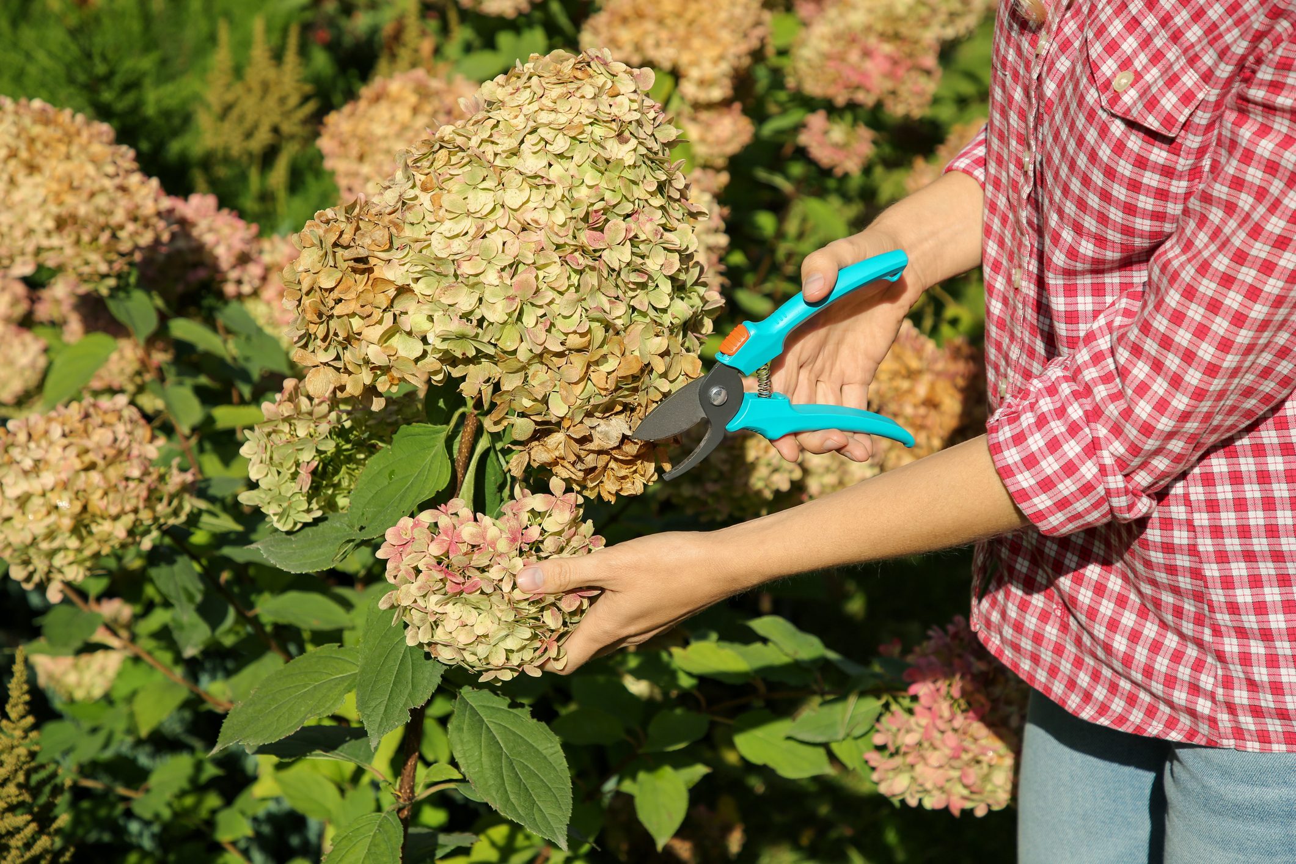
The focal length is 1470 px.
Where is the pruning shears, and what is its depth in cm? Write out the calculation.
Location: (764, 402)
Opposite edges: (637, 438), (906, 264)
Apparent span = sqrt((906 - 637)^2 + (438 - 264)^2) = 320 px
Actual span ≈ 20.4 cm
Depth = focal length * actual span / apparent span = 1470 * 20.4 / 320 = 93.7 cm
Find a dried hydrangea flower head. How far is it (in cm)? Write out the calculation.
Location: (522, 272)
Opposite edges: (308, 369), (686, 195)
Apparent span = sqrt((686 - 308)^2 + (369 - 195)^2) = 416 px
Actual span ≈ 23.7 cm
Depth = focal length * actual span / apparent span = 1470 * 23.7 / 416 = 83.7 cm
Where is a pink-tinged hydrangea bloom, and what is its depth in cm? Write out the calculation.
Location: (484, 586)
Opposite edges: (382, 607), (600, 544)
Apparent span = sqrt((600 - 382)^2 + (607 - 544)^2) = 227 px
Actual span ≈ 13.5 cm
Depth = focal length * actual span / apparent span = 1470 * 13.5 / 227 = 87.4 cm
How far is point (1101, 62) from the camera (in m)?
0.825
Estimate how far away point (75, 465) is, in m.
1.138
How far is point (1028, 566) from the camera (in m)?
1.017
